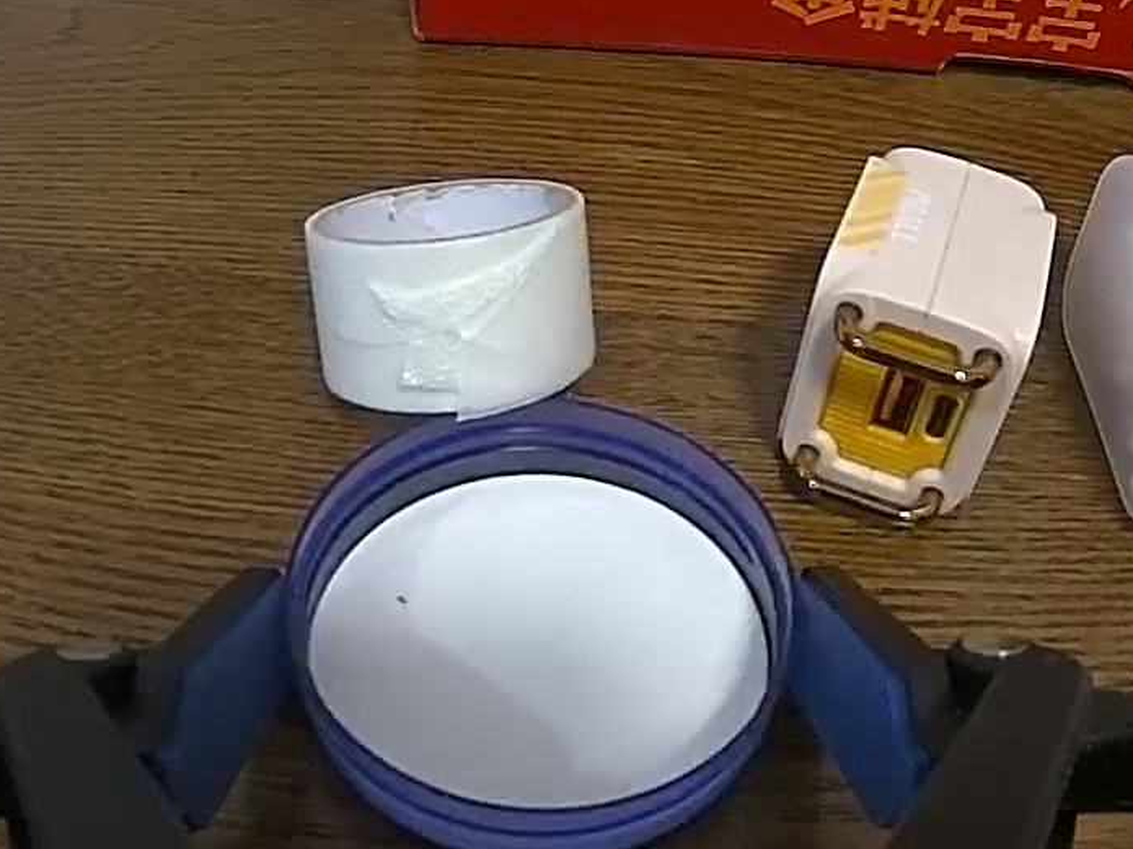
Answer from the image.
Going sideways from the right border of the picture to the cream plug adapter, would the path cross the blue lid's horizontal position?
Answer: no
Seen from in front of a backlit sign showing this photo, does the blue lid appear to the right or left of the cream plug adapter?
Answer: left
